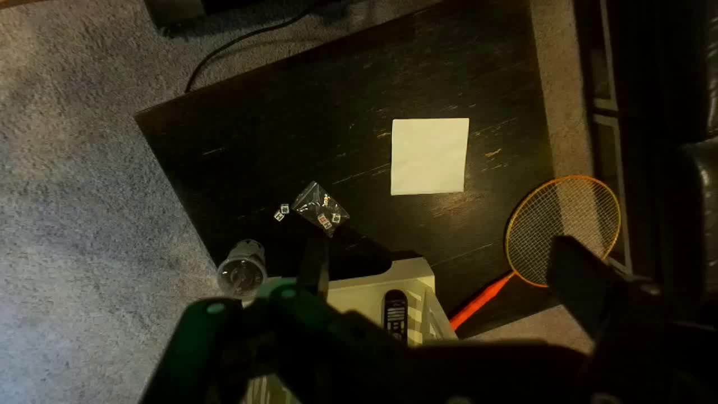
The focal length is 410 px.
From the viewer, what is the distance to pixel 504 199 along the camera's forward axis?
0.94 metres

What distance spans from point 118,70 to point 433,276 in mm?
965

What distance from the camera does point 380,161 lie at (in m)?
0.87

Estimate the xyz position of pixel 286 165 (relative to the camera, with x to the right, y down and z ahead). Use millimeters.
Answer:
(-155, -81, 852)

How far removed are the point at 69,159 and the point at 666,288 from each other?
68.56 inches

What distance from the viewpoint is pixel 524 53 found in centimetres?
83.2

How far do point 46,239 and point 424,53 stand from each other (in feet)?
3.87

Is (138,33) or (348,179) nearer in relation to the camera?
(348,179)

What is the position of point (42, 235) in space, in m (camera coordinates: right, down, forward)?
(-0.923, 0.090, 1.192)

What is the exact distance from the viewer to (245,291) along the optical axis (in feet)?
2.65

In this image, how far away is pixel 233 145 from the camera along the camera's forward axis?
82.5cm

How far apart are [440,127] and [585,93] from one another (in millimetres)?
741

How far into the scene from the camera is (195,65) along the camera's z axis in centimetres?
110.8

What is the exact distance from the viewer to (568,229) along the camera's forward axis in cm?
101.6

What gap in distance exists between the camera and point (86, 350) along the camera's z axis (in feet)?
4.44

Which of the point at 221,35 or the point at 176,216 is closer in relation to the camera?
the point at 221,35

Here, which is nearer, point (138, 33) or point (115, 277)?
point (138, 33)
